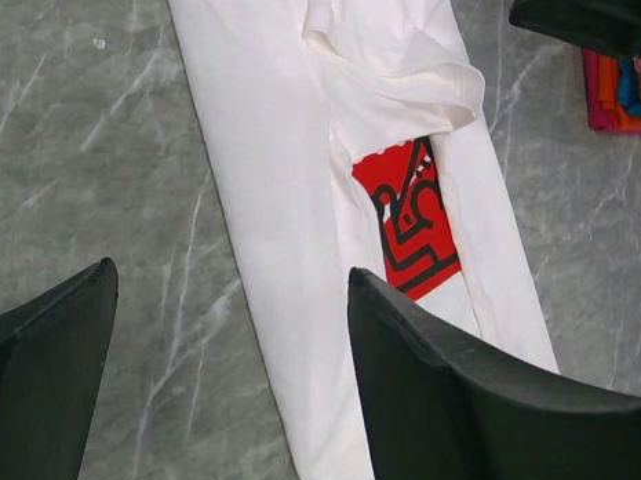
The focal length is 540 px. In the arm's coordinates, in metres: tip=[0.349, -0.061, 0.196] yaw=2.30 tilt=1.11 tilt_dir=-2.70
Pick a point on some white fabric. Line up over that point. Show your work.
White fabric: at (323, 44)
Going straight down, the gripper lands at: (80, 284)
Offset right in the picture ≈ 0.161 m
Offset up in the picture ≈ 0.178 m
Picture right, in the arm's axes = (cos(yaw), sin(yaw)) = (cos(2.30), sin(2.30)) = (-0.666, 0.746)
Picture up, in the arm's axes = (-sin(yaw), cos(yaw)) = (-0.746, -0.666)
Move = offset right × picture right + offset up × picture up = 0.161 × (-0.666, 0.746) + 0.178 × (-0.746, -0.666) = (-0.240, 0.002) m
Goal = tip + move = (0.349, -0.061) + (-0.240, 0.002) = (0.109, -0.059) m
Distance to move = √((-0.240)² + 0.002²) = 0.240 m
Lined up before the move (within 0.02 m)? 0.240 ≥ 0.02, so no
